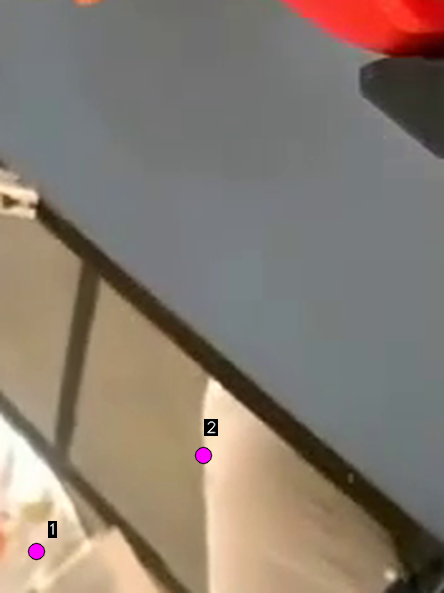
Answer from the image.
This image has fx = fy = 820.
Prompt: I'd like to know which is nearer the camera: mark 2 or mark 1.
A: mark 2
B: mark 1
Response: A

